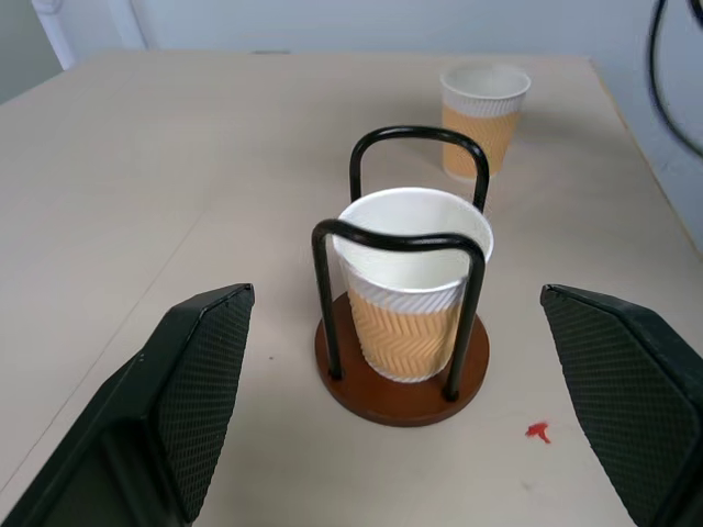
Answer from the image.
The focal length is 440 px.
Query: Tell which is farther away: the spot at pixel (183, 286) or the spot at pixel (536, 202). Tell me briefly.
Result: Looks like the spot at pixel (536, 202).
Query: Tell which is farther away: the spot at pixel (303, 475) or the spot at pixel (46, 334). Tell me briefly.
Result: Looks like the spot at pixel (46, 334).
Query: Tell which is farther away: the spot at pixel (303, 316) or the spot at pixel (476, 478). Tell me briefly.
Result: Looks like the spot at pixel (303, 316).
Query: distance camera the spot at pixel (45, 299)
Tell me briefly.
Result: That's 311 mm.
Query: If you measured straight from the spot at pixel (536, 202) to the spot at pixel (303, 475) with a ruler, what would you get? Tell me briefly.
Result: 283 mm or so.
